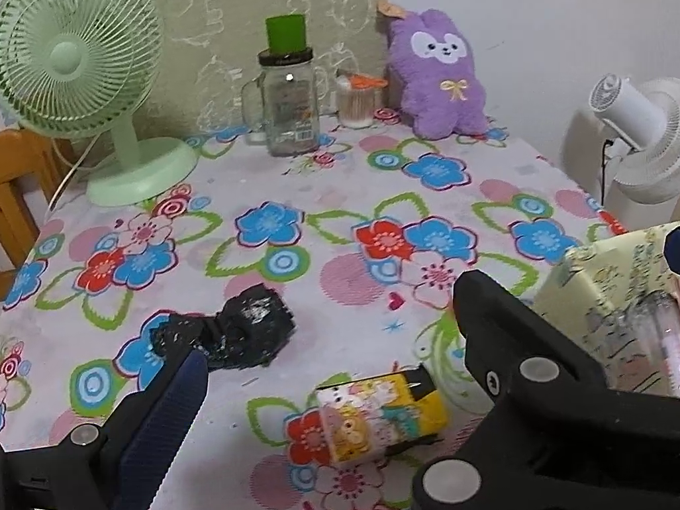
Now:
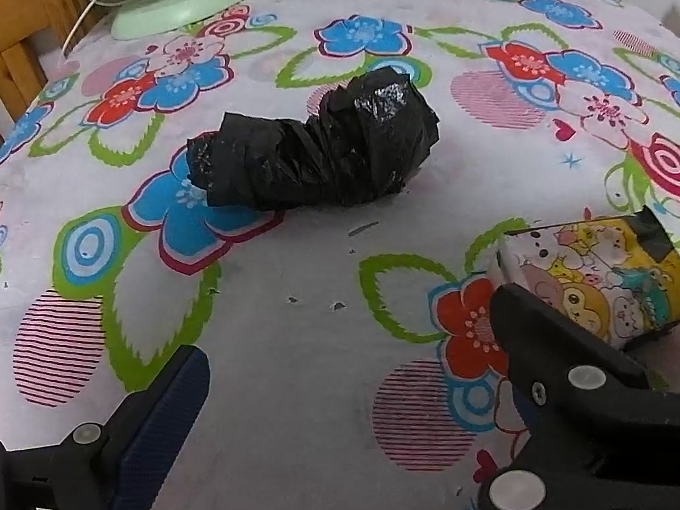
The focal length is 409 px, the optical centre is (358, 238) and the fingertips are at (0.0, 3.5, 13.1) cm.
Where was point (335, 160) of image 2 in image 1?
[231, 344]
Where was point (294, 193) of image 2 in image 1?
[210, 363]
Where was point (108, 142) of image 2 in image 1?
[96, 309]
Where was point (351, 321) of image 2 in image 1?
[241, 434]
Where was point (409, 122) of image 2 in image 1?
[271, 322]
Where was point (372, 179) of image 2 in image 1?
[252, 355]
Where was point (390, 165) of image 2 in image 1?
[262, 347]
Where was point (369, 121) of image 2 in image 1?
[248, 322]
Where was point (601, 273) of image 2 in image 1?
[372, 410]
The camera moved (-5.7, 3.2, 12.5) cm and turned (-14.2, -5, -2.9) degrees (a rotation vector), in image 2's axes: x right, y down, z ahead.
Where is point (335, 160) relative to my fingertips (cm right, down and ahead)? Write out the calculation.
In image 1: (231, 344)
Lens distortion: too large to triangulate
Estimated depth ≈ 15.9 cm
Right of the camera = (x - centre x) × depth / focal length = (335 - 358) × 15.9 / 409 = -0.9 cm
Down from the camera = (y - centre y) × depth / focal length = (160 - 238) × 15.9 / 409 = -3.0 cm
Offset = (right, down, depth) - fingertips = (-0.9, -3.0, 15.9) - (0.0, 3.5, 13.1) = (-0.9, -6.5, 2.8) cm
Between the fingers? no
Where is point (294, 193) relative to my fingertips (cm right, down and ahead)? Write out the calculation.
In image 1: (210, 363)
Lens distortion: too large to triangulate
Estimated depth ≈ 16.1 cm
Right of the camera = (x - centre x) × depth / focal length = (294 - 358) × 16.1 / 409 = -2.5 cm
Down from the camera = (y - centre y) × depth / focal length = (193 - 238) × 16.1 / 409 = -1.8 cm
Offset = (right, down, depth) - fingertips = (-2.5, -1.8, 16.1) - (0.0, 3.5, 13.1) = (-2.5, -5.3, 3.0) cm
Between the fingers? no
